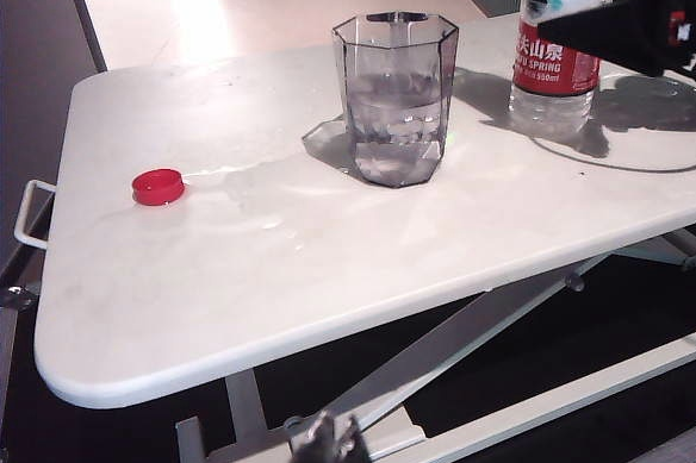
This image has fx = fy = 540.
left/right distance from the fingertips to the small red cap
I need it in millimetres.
left 156 mm
